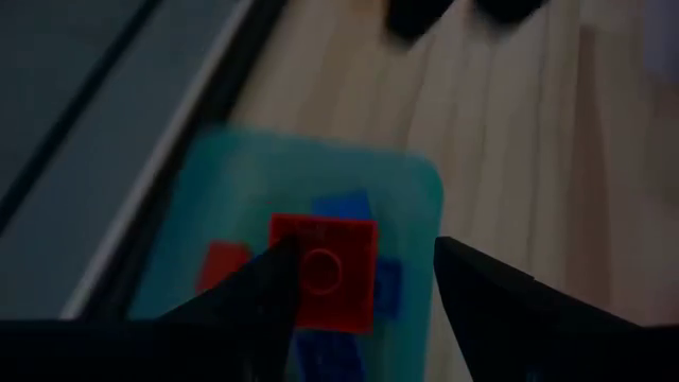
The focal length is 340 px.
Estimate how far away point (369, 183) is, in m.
0.192
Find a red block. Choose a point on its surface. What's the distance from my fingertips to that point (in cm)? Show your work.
Where the fingertips would meet: at (373, 254), depth: about 11.0 cm
Red block: at (337, 240), depth: about 10.5 cm
Forward = object depth - fingertip depth = 10.5 - 11.0 = -0.5 cm
Right of the fingertips: about -1.1 cm
Down from the fingertips: about -0.5 cm
Straight-line distance = sqrt(forward^2 + right^2 + down^2) = sqrt((-0.5)^2 + (-1.1)^2 + (-0.5)^2) = 1.3 cm
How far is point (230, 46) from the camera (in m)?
0.265
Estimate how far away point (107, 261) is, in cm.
20.3
